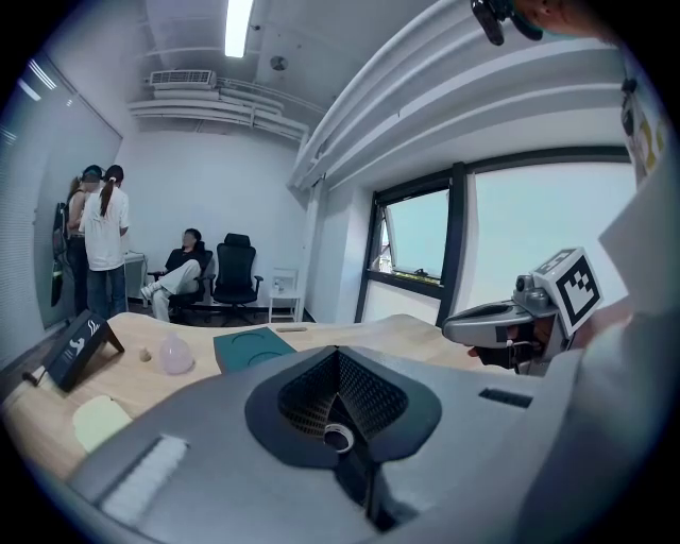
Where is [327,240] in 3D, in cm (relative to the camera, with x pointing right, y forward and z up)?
(-14.2, 205.1, 38.0)

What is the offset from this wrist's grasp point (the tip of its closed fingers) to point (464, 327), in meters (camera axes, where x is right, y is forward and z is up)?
(0.136, 0.040, -0.013)

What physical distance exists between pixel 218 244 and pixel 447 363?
243.3cm

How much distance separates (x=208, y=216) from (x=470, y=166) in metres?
2.839

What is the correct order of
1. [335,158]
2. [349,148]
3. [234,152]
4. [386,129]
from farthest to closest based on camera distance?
[234,152]
[335,158]
[349,148]
[386,129]

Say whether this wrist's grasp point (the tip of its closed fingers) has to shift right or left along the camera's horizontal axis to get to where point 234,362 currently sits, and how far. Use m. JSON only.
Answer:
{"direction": "left", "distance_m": 0.208}

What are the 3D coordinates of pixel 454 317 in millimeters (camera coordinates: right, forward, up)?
(151, 179, -62)

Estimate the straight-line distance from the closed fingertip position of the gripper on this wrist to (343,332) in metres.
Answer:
0.543

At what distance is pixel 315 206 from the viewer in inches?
79.58

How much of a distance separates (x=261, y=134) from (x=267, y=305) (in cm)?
270.6

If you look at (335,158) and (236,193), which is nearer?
(335,158)

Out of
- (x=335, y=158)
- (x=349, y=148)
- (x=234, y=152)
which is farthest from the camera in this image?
(x=234, y=152)

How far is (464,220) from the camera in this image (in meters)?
0.863

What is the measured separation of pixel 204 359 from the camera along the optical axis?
0.305 metres

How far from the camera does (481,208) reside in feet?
2.640

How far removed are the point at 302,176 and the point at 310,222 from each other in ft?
2.354

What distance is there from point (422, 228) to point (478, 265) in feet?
2.135

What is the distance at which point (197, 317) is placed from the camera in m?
1.630

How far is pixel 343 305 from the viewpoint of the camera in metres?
1.685

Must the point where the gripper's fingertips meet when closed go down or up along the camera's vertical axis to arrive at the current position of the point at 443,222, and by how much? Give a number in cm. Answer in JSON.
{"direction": "up", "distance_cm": 44.3}

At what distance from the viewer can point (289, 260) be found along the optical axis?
8.039 ft

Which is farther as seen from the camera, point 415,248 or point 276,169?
point 276,169

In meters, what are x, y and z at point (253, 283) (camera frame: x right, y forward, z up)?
(-1.274, 2.228, -0.198)

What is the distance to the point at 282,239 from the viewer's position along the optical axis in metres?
2.343

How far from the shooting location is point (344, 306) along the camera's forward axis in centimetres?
169.0

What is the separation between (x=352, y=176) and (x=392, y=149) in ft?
1.970
